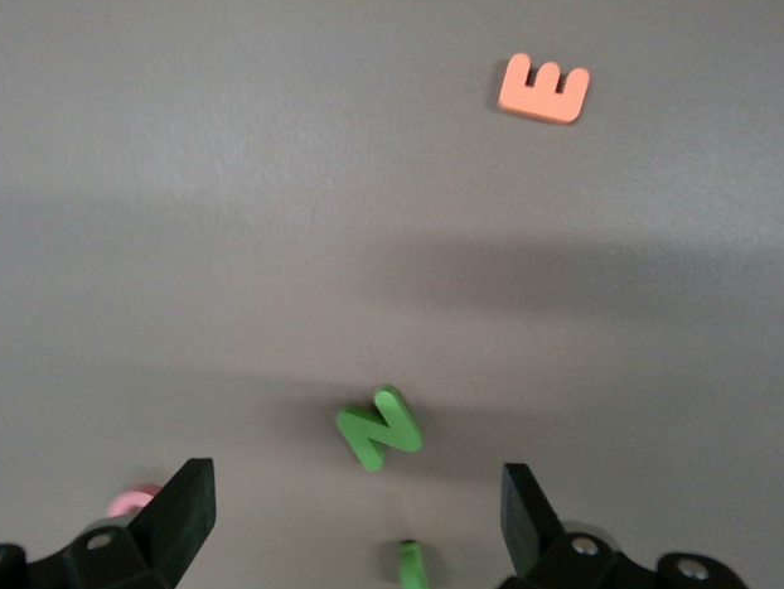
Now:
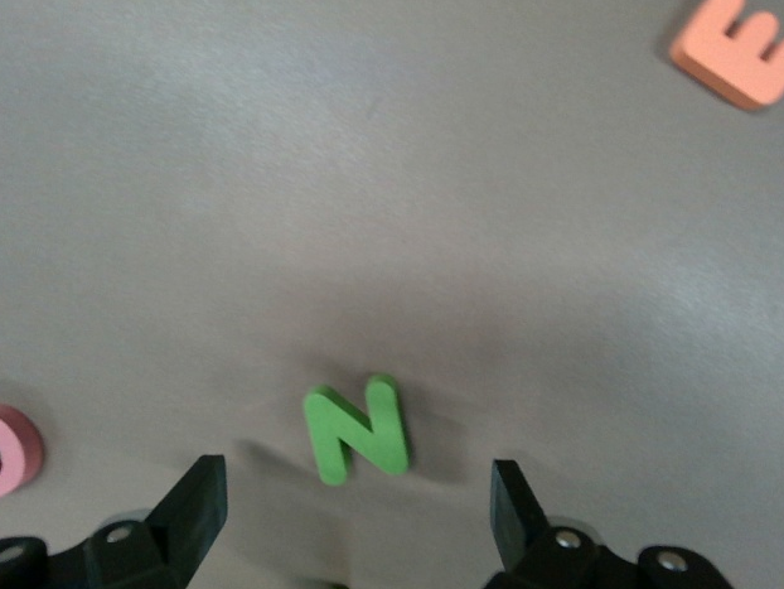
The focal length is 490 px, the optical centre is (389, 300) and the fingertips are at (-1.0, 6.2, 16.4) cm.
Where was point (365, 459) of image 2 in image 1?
[392, 447]
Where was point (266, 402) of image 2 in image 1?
[310, 427]
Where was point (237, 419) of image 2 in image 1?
[296, 446]
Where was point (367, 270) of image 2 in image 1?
[346, 320]
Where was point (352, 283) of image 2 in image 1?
[339, 331]
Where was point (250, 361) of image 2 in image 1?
[290, 404]
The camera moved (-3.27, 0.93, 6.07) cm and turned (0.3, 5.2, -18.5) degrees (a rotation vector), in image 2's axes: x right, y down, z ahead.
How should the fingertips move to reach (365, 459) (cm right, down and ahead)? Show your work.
In image 1: (392, 447)
Lens distortion: small
Corrected for the turn = (392, 447) rotated by (-0.3, -5.2, 18.5) degrees = (300, 437)
Shift in x = 300 - 365 = -65 px
Pixels from centre = 300 - 389 = -89 px
Depth = (focal length · move right - pixels from centre · move ahead) / shift = (490 · (-3.27) - (-89) · 6.07) / (-65) = (-1602.3 - (-540.23)) / (-65) = -1062.07 / (-65) = 16.3 cm
Right of the camera = (x - centre x) · depth / focal length = (365 - 389) · 16.3 / 490 = -0.8 cm
Down from the camera = (y - centre y) · depth / focal length = (459 - 300) · 16.3 / 490 = 5.3 cm
From the fingertips = (right, down, depth) - fingertips = (-0.8, 5.3, 16.3) - (-1.0, 6.2, 16.4) = (0.2, -0.9, -0.1) cm
Would closing now pinch that exact spot? yes
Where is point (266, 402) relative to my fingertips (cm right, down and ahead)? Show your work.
In image 1: (310, 427)
Lens distortion: small
Corrected for the turn = (310, 427) rotated by (-0.3, -5.2, 18.5) degrees = (226, 393)
Shift in x = 226 - 266 = -40 px
Pixels from centre = 226 - 389 = -163 px
Depth = (focal length · move right - pixels from centre · move ahead) / shift = (490 · (-3.27) - (-163) · 6.07) / (-40) = (-1602.3 - (-989.41)) / (-40) = -612.89 / (-40) = 15.3 cm
Right of the camera = (x - centre x) · depth / focal length = (266 - 389) · 15.3 / 490 = -3.8 cm
Down from the camera = (y - centre y) · depth / focal length = (402 - 300) · 15.3 / 490 = 3.2 cm
From the fingertips = (right, down, depth) - fingertips = (-3.8, 3.2, 15.3) - (-1.0, 6.2, 16.4) = (-2.8, -3.0, -1.1) cm
Would closing now pinch that exact spot? no
